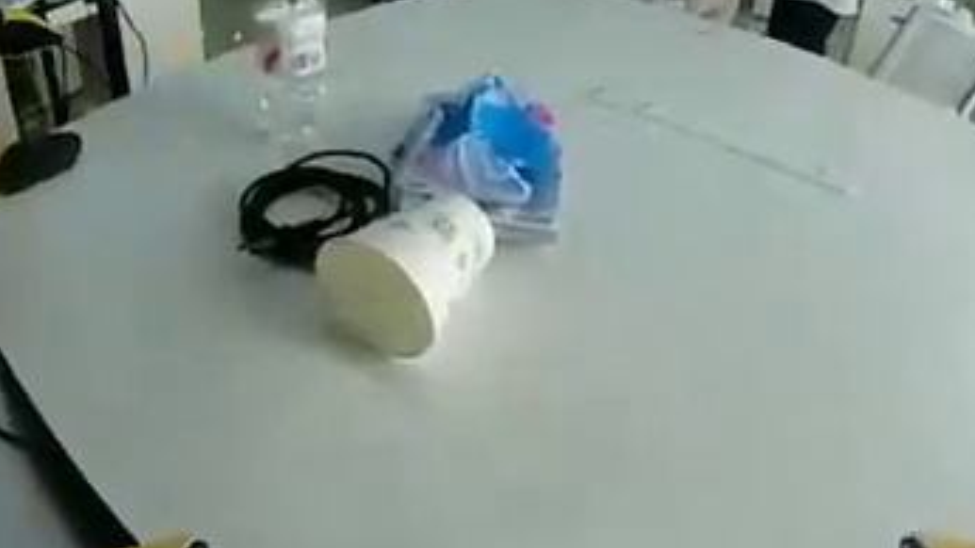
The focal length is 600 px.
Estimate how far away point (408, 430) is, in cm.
27.3
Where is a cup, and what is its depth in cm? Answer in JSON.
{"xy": [391, 275], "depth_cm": 27.8}
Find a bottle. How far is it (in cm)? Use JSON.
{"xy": [292, 7], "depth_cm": 41.3}
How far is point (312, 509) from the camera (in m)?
0.232
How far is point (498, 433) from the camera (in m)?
0.279
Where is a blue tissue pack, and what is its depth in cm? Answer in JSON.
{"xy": [479, 145], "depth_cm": 39.1}
